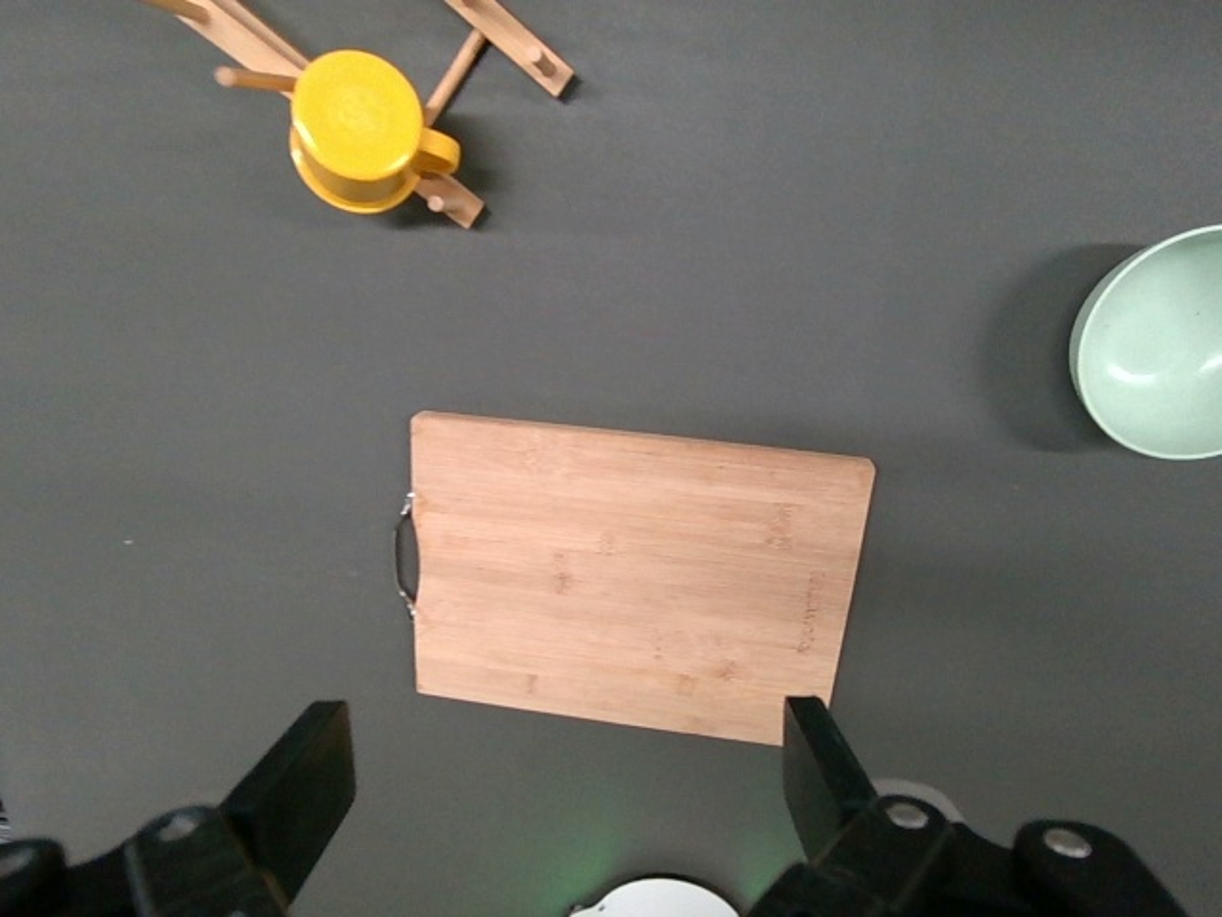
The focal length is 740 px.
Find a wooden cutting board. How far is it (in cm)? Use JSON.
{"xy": [617, 577], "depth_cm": 55.5}
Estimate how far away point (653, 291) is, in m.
0.502
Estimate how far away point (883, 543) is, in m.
0.535
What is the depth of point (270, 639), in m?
0.628
